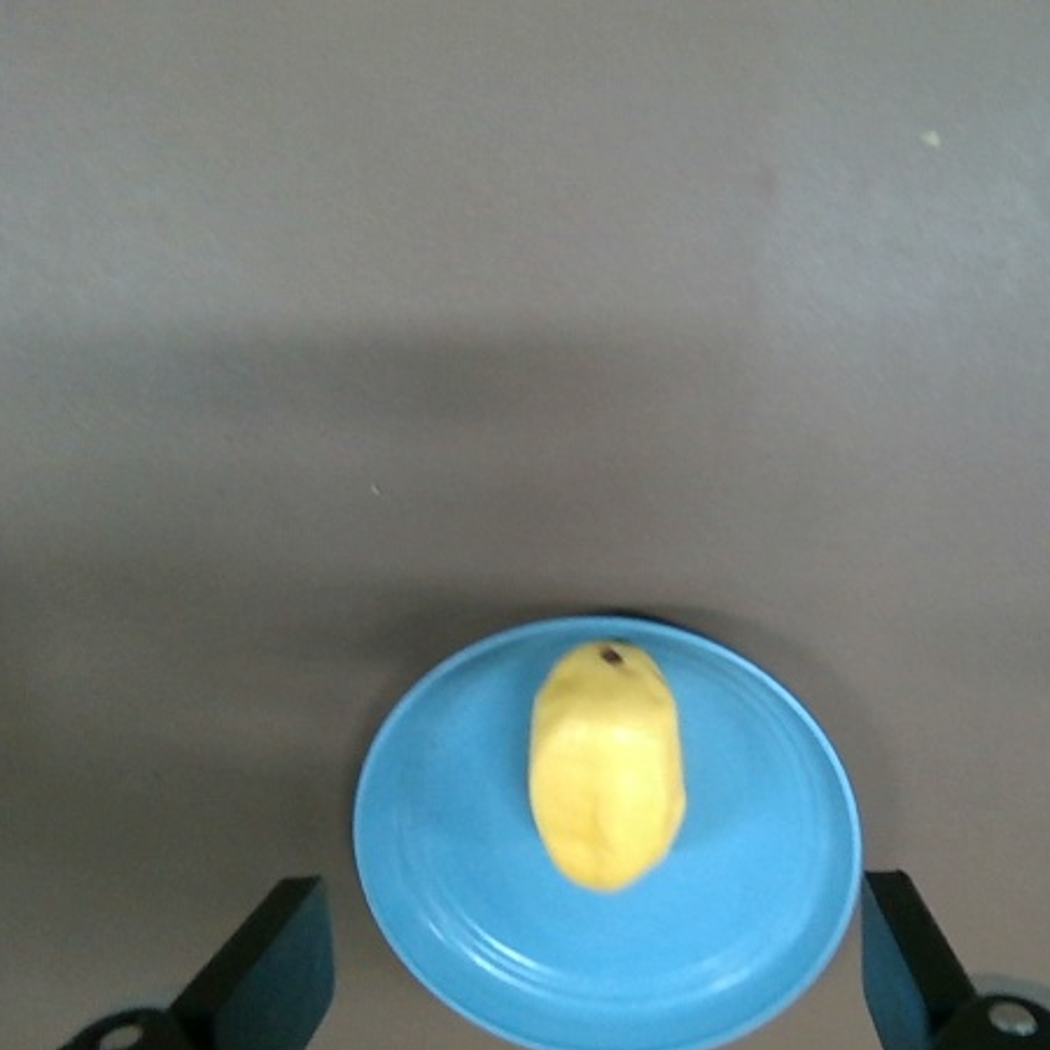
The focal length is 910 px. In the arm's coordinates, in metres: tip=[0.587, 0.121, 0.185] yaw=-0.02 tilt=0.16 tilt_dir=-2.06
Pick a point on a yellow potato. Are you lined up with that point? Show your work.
Yellow potato: pixel (607, 740)
Where the gripper would land: (658, 598)
Offset right in the picture ≈ -0.013 m
Offset up in the picture ≈ -0.030 m
Picture right, in the arm's axes = (cos(yaw), sin(yaw)) = (cos(-0.02), sin(-0.02)) = (1.000, -0.020)
Picture up, in the arm's axes = (-sin(yaw), cos(yaw)) = (0.020, 1.000)
Move = offset right × picture right + offset up × picture up = -0.013 × (1.000, -0.020) + (-0.030) × (0.020, 1.000) = (-0.014, -0.030) m
Target = tip + move = (0.587, 0.121) + (-0.014, -0.030) = (0.573, 0.091) m
Length of the move = √((-0.014)² + (-0.030)²) = 0.033 m
Lined up (within 0.02 m)? 0.033 ≥ 0.02, so no
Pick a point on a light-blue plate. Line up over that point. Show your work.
Light-blue plate: pixel (659, 969)
Where the gripper would land: (658, 598)
Offset right in the picture ≈ -0.001 m
Offset up in the picture ≈ -0.161 m
Picture right, in the arm's axes = (cos(yaw), sin(yaw)) = (cos(-0.02), sin(-0.02)) = (1.000, -0.020)
Picture up, in the arm's axes = (-sin(yaw), cos(yaw)) = (0.020, 1.000)
Move = offset right × picture right + offset up × picture up = -0.001 × (1.000, -0.020) + (-0.161) × (0.020, 1.000) = (-0.004, -0.161) m
Target = tip + move = (0.587, 0.121) + (-0.004, -0.161) = (0.583, -0.040) m
Length of the move = √((-0.004)² + (-0.161)²) = 0.161 m
Lined up to begin with (within 0.02 m)? 0.161 ≥ 0.02, so no
